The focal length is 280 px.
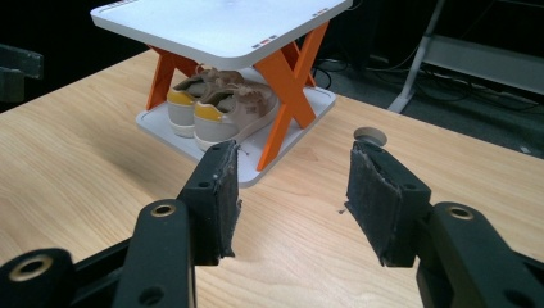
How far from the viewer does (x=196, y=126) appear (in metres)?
0.363

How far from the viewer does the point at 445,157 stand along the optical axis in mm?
392

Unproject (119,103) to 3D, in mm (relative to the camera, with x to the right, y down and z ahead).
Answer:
(-269, -90, 494)

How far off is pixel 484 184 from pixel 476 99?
166.5cm

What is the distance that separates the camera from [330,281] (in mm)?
269

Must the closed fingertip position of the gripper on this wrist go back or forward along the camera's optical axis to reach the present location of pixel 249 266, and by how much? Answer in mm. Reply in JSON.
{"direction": "forward", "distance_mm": 168}

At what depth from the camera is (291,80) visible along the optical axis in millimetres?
325

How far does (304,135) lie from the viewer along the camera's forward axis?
1.400 ft

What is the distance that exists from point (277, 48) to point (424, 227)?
0.237m

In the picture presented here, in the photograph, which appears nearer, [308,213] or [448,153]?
[308,213]

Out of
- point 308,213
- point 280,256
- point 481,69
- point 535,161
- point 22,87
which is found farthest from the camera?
point 481,69

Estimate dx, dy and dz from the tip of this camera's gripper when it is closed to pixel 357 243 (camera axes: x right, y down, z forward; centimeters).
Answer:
(8.3, 8.9, 18.6)

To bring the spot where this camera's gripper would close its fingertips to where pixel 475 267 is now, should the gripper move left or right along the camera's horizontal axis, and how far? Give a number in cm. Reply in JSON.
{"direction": "right", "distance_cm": 2.9}

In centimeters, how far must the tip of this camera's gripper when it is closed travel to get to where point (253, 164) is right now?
25.7

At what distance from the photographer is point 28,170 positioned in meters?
0.380

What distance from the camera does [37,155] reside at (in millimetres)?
399

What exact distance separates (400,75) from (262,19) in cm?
184.4

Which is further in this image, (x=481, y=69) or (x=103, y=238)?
(x=481, y=69)

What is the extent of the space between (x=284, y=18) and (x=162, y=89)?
25.3 cm

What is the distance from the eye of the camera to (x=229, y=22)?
0.994 ft

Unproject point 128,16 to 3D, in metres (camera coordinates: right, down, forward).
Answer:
(-0.167, -0.161, 0.324)

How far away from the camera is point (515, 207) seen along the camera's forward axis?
32.9 cm

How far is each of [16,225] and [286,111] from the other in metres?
0.339

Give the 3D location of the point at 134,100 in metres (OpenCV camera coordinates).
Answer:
(-0.247, -0.095, 0.500)

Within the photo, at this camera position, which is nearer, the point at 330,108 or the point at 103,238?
the point at 103,238

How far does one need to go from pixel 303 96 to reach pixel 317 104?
11.3 cm

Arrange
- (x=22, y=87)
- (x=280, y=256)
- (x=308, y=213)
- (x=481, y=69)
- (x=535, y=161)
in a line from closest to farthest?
(x=22, y=87), (x=280, y=256), (x=308, y=213), (x=535, y=161), (x=481, y=69)
